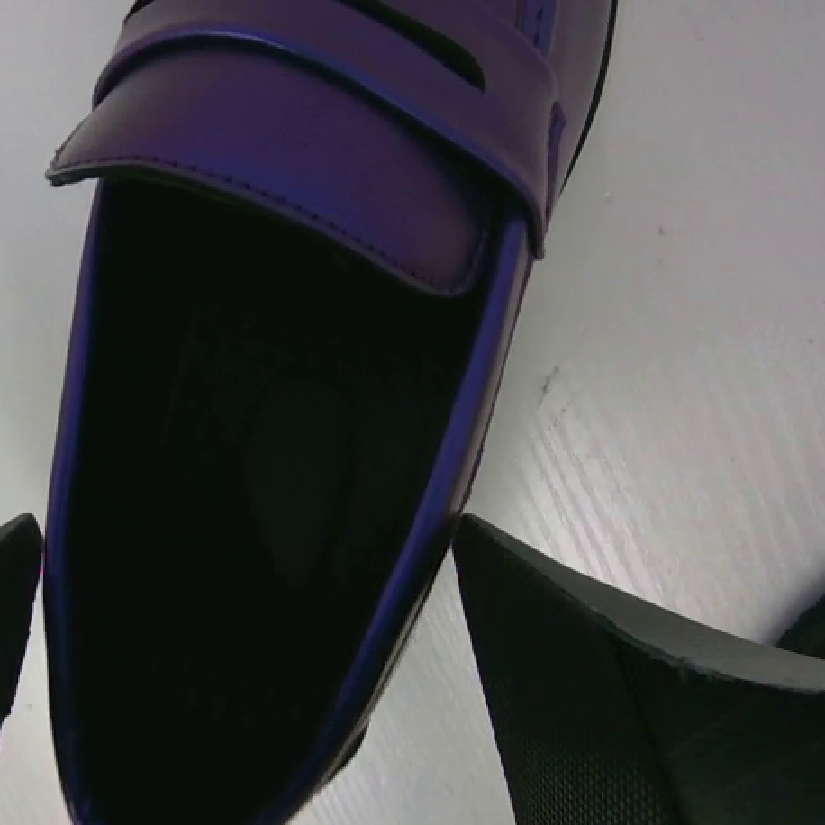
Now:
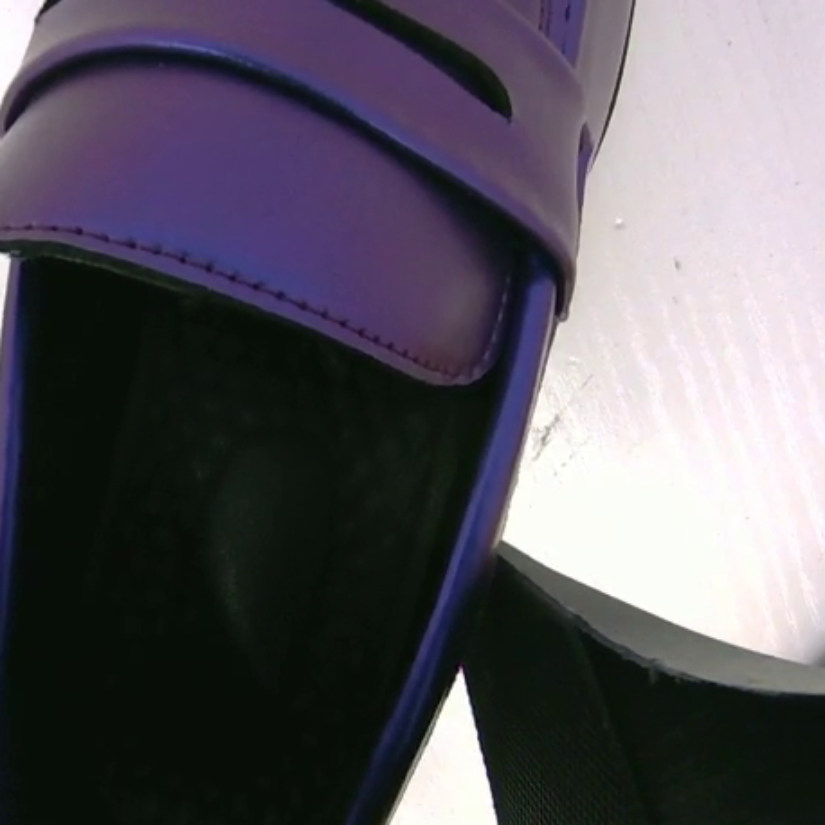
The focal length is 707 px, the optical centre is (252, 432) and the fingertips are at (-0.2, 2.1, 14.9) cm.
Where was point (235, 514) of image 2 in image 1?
[271, 437]
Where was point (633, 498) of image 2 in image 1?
[625, 441]
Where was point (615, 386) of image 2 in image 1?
[607, 339]
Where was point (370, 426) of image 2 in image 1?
[385, 364]
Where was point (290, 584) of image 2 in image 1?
[316, 495]
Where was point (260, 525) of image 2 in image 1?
[292, 446]
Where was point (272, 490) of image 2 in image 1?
[302, 417]
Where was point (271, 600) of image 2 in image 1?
[300, 509]
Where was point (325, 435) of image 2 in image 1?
[346, 369]
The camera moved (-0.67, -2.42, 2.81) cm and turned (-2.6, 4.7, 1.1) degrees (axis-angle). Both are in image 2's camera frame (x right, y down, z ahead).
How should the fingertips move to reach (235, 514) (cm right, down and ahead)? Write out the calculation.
In image 1: (271, 437)
Lens distortion: small
Corrected for the turn = (271, 437) rotated by (2.6, -4.7, -1.1) degrees = (213, 405)
Shift in y = 405 - 514 = -109 px
Pixels from centre = 405 - 432 = -27 px
Depth = (focal length * move down - pixels from centre * move ahead) / shift = (707 * (-2.42) - (-27) * 2.81) / (-109) = (-1710.94 - (-75.87)) / (-109) = -1635.07 / (-109) = 15.0 cm
Right of the camera = (x - centre x) * depth / focal length = (235 - 252) * 15.0 / 707 = -0.4 cm
Down from the camera = (y - centre y) * depth / focal length = (514 - 432) * 15.0 / 707 = 1.7 cm
Offset = (right, down, depth) - fingertips = (-0.4, 1.7, 15.0) - (-0.2, 2.1, 14.9) = (-0.2, -0.4, 0.1) cm
Is that point where the fingertips would close? yes
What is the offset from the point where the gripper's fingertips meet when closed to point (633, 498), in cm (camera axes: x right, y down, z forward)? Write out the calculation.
In image 1: (625, 441)
Lens distortion: small
Corrected for the turn = (625, 441) rotated by (2.6, -4.7, -1.1) degrees = (554, 403)
Shift in y = 403 - 498 = -95 px
Pixels from centre = 403 - 432 = -29 px
Depth = (focal length * move down - pixels from centre * move ahead) / shift = (707 * (-2.42) - (-29) * 2.81) / (-95) = (-1710.94 - (-81.49)) / (-95) = -1629.45 / (-95) = 17.2 cm
Right of the camera = (x - centre x) * depth / focal length = (633 - 252) * 17.2 / 707 = 9.3 cm
Down from the camera = (y - centre y) * depth / focal length = (498 - 432) * 17.2 / 707 = 1.6 cm
Offset = (right, down, depth) - fingertips = (9.3, 1.6, 17.2) - (-0.2, 2.1, 14.9) = (9.5, -0.5, 2.3) cm
Is that point where the fingertips would close? no
